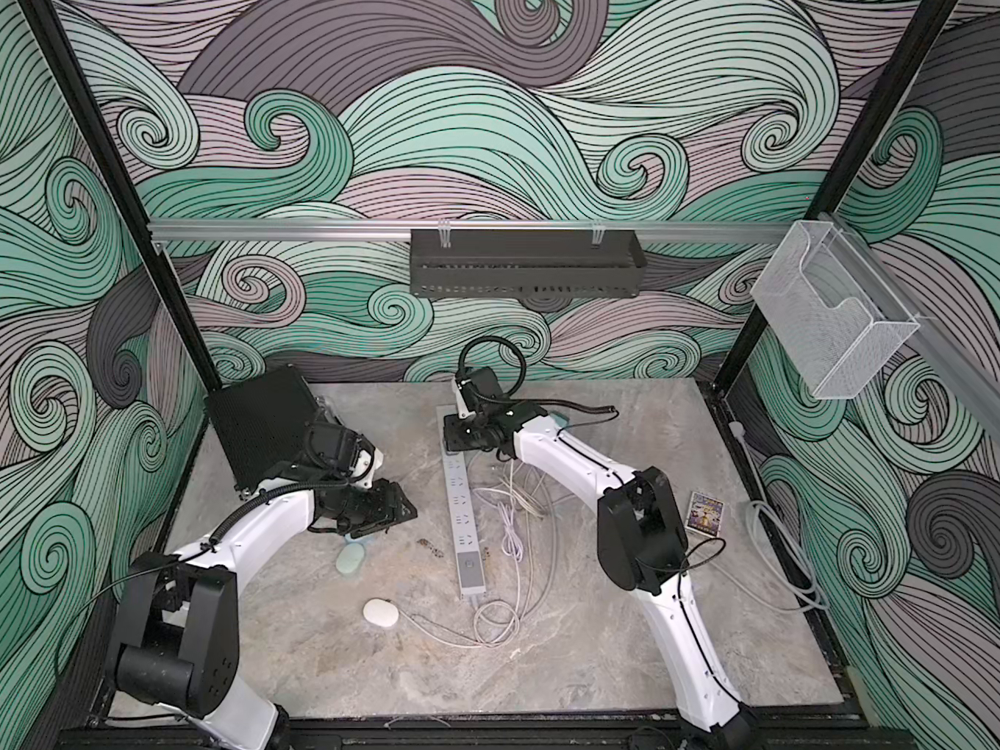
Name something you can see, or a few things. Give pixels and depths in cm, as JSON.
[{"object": "white power strip", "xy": [470, 554], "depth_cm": 93.4}, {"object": "grey cable right edge", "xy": [784, 569], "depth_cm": 96.2}, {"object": "lavender coiled cable", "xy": [512, 543], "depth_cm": 95.2}, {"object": "white earbud case", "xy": [381, 612], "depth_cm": 87.6}]
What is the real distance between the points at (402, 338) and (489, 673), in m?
0.696
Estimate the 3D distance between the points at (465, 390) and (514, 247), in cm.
30.8
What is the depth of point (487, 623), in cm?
87.7
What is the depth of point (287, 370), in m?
1.186
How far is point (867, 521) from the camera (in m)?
0.862
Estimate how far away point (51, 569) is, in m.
0.762
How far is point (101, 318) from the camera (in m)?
0.876
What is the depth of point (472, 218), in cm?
97.2
